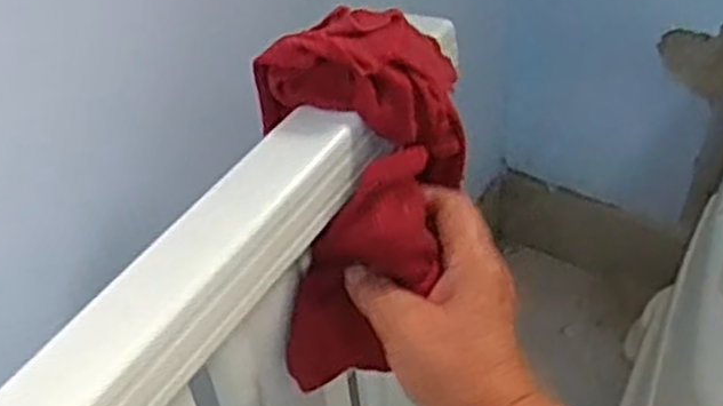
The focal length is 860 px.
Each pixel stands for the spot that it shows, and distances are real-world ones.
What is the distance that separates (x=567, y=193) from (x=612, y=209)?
60 millimetres

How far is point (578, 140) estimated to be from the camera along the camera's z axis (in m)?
1.027

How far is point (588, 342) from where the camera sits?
1.037m

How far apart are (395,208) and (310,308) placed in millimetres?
71

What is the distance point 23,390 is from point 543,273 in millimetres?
859

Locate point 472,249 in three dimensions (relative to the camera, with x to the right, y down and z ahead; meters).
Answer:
(0.055, 0.023, 0.426)

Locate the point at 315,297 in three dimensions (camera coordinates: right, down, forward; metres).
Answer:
(-0.023, 0.049, 0.440)

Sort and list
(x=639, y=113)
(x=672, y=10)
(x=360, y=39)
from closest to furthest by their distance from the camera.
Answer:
1. (x=360, y=39)
2. (x=672, y=10)
3. (x=639, y=113)

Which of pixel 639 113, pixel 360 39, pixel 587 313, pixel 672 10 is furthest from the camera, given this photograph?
pixel 587 313

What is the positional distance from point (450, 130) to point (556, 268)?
2.276ft

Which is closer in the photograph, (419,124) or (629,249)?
(419,124)

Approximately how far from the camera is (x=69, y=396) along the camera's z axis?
32.4cm

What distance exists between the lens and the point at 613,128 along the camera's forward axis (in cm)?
99.0

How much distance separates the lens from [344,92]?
435mm

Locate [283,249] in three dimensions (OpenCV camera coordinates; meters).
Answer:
(-0.037, 0.022, 0.405)

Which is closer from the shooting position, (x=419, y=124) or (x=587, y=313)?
(x=419, y=124)

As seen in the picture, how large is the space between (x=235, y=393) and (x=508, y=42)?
692 millimetres

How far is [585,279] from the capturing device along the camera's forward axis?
1.083 m

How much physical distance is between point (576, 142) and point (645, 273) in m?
0.180

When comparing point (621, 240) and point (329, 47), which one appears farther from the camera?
point (621, 240)

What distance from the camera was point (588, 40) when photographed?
37.53 inches

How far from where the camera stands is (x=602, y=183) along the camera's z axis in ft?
3.395

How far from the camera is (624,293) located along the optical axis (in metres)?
1.061
